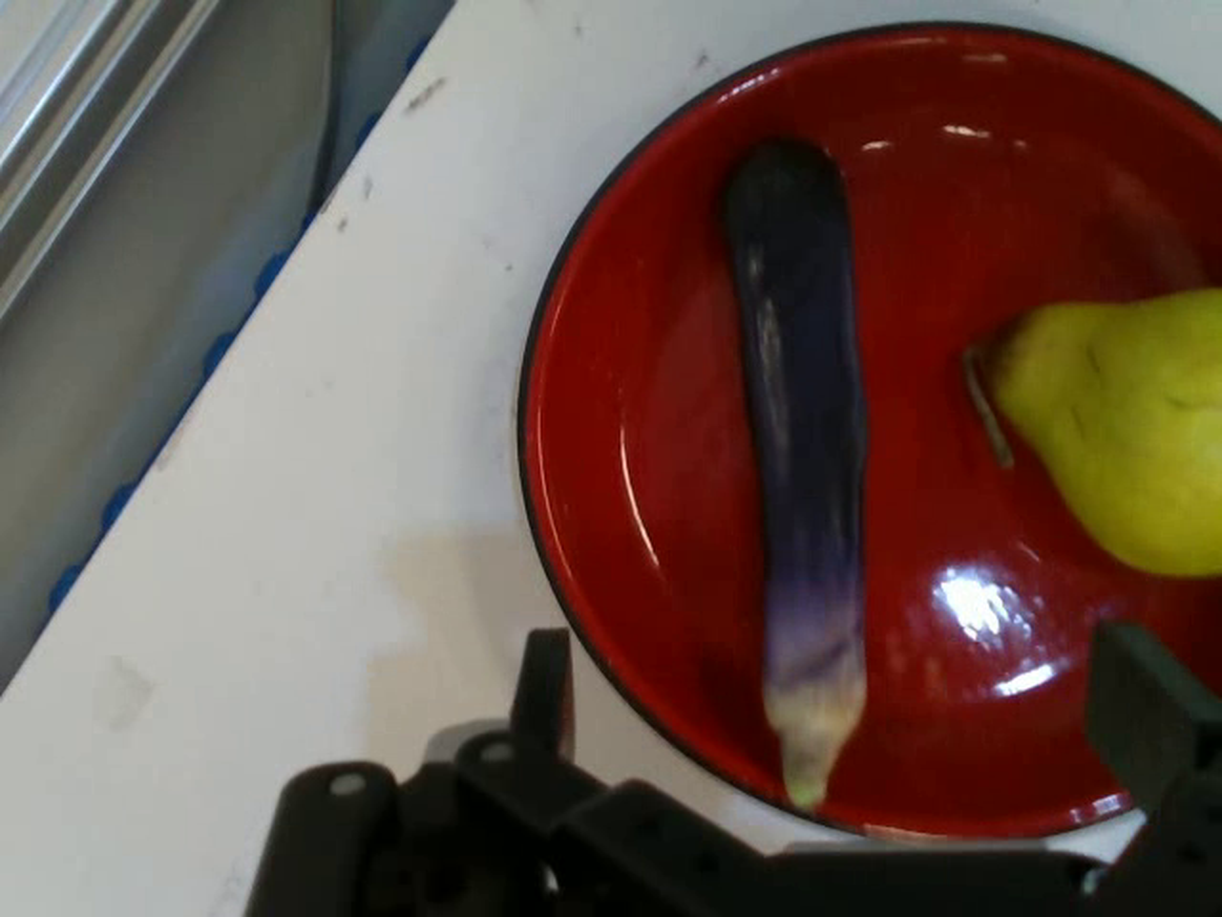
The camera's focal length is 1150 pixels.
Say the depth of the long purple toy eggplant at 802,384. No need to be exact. The depth is 14 inches.
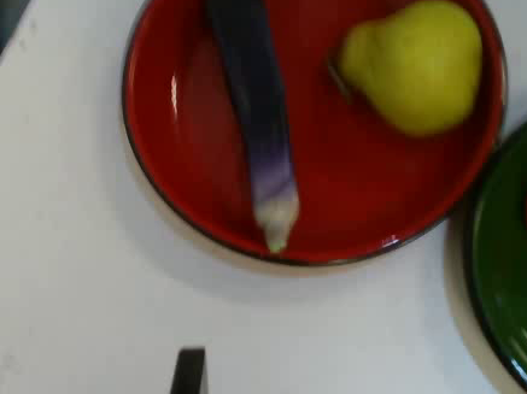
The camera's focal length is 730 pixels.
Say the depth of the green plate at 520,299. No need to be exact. The depth is 18 inches.
